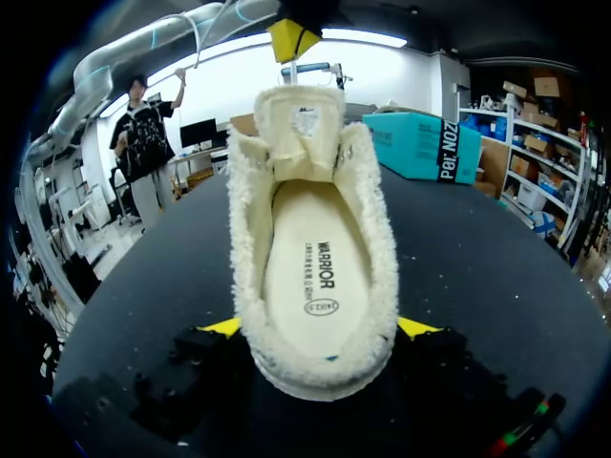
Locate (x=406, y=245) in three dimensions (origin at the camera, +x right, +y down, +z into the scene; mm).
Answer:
(85, 2, 181)

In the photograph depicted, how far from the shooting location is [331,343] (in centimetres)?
7.5

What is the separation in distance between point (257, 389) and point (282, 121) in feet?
0.578

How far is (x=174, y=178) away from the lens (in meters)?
2.513

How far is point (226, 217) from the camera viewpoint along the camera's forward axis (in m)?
0.252

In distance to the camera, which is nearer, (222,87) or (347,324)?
(347,324)

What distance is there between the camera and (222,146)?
96.49 inches

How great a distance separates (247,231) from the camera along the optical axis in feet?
0.306

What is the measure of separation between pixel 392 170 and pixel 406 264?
0.355m

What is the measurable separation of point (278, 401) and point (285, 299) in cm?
5.4

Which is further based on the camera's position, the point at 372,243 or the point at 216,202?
the point at 216,202

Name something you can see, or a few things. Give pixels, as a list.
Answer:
- tongue (300, 118)

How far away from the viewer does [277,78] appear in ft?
7.261

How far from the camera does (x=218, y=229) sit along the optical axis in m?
0.223

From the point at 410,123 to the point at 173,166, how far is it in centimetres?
343.6

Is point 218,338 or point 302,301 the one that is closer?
point 218,338

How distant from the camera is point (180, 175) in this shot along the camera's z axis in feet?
8.934

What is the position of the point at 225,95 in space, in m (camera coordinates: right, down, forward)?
(-1.451, -2.314, 2.235)
